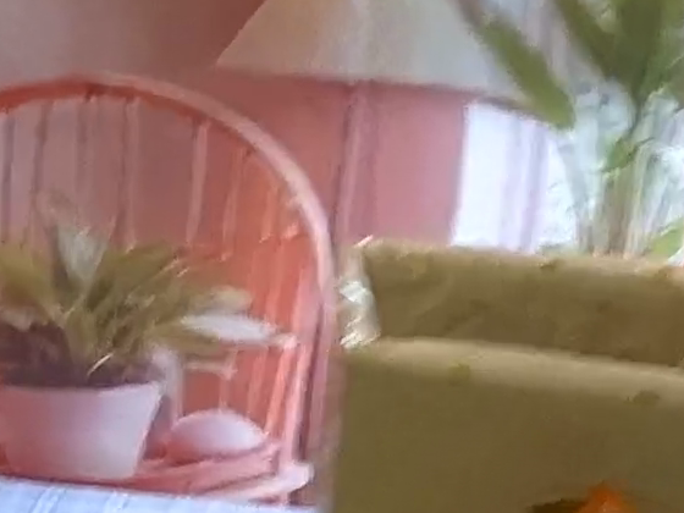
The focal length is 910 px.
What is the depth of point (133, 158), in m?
0.684
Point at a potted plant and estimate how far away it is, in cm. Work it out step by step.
Position in the image: (77, 324)
Endpoints: (0, 441), (151, 243)
Span in the image = √((151 − 0)² + (441 − 243)²) = 249 px
True span ≈ 20.7 cm
Distance = focal length × true span ÷ span in the image = 910 × 20.7 ÷ 249 = 75.7 cm
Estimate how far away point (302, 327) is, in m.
0.773
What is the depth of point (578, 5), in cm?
72.7
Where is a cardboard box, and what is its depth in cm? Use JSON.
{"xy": [505, 385], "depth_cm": 39.3}
